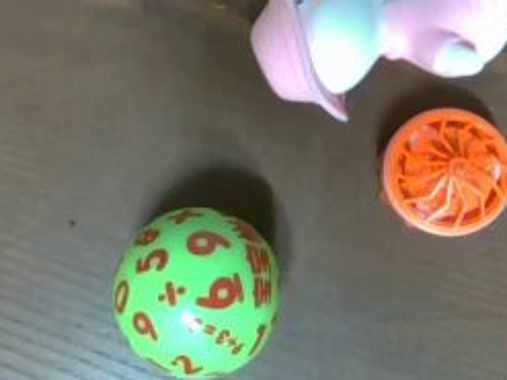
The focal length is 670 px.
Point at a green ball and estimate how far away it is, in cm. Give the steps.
Pixel: (198, 290)
Edges: (161, 368), (236, 218)
Span in pixels = √((236 − 161)² + (368 − 218)²) = 168 px
True span ≈ 6.2 cm
Depth = focal length × true span ÷ span in pixels = 670 × 6.2 ÷ 168 = 24.7 cm
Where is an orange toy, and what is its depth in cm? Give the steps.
Pixel: (448, 161)
Edges: (448, 109), (448, 235)
Span in pixels = 235 − 109 = 126 px
True span ≈ 5.1 cm
Depth = focal length × true span ÷ span in pixels = 670 × 5.1 ÷ 126 = 27.1 cm
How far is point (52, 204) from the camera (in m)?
0.310
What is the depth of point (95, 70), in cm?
31.2
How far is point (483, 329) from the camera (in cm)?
28.9
